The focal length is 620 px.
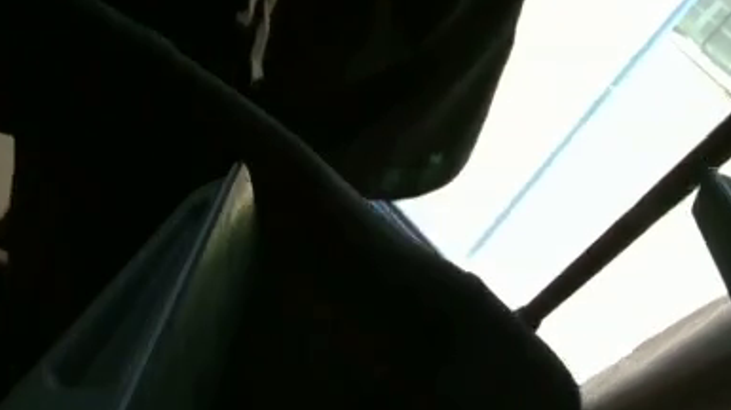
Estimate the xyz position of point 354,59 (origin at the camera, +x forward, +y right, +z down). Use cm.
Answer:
(56.1, -0.8, -13.1)

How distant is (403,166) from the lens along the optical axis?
2.314ft

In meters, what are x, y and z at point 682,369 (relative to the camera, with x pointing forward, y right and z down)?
(0.786, 0.435, 0.226)

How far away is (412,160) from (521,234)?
778mm

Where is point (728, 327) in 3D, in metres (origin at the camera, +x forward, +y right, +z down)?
(0.714, 0.456, 0.154)

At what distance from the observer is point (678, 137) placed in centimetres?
103.5

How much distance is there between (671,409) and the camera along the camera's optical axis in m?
0.823

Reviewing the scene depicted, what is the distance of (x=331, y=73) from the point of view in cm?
57.2

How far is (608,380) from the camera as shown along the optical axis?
93.7 centimetres

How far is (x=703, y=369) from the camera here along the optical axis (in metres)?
0.760

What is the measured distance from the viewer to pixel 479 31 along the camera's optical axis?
1.964ft

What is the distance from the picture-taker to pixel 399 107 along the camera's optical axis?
0.614 metres

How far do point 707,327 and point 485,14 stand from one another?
50.4 cm

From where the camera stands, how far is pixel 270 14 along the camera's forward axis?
52.2cm
